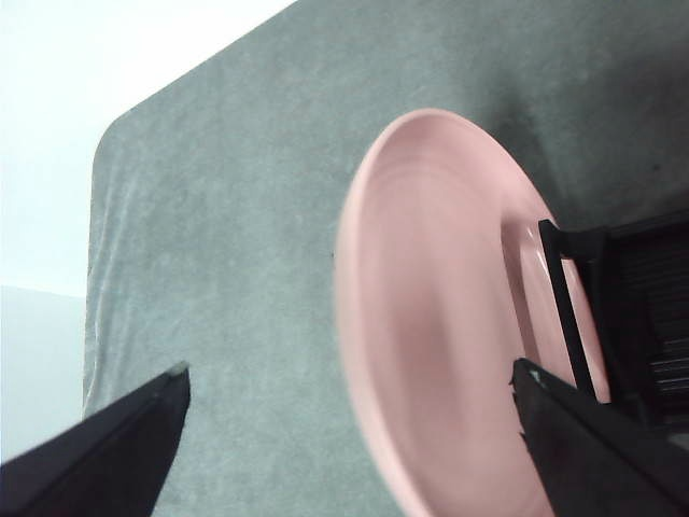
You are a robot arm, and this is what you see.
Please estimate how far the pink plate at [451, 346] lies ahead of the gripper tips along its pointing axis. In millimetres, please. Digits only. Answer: 90
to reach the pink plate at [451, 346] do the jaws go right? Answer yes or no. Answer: yes
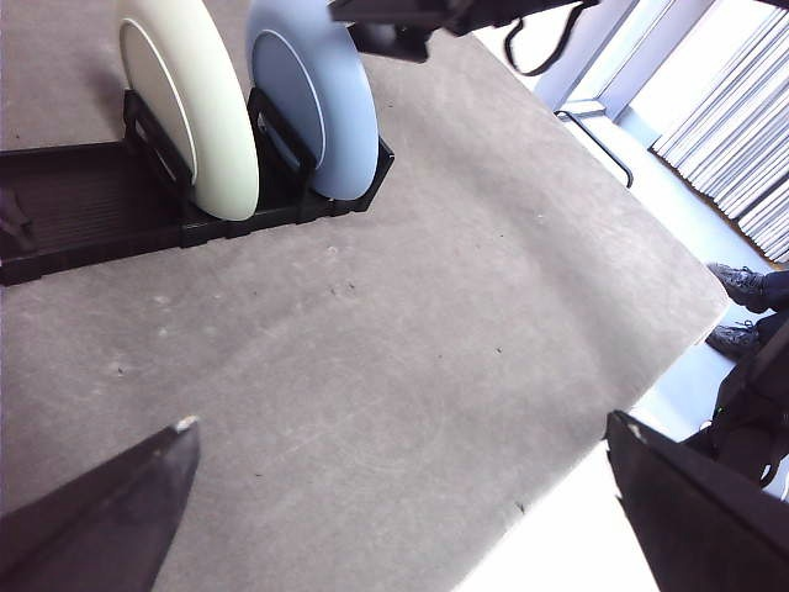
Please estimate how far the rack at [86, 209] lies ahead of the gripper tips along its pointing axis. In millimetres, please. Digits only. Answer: 346
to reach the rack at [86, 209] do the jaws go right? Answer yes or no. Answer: no
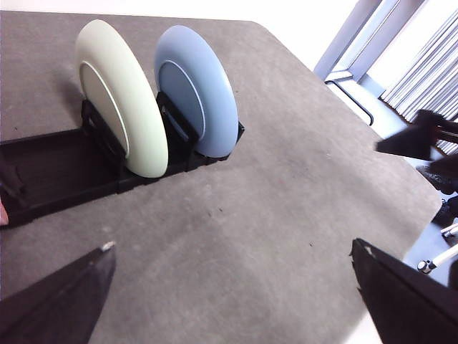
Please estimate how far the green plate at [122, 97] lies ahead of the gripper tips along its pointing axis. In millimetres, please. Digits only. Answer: 233
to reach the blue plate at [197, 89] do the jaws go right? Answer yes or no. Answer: no
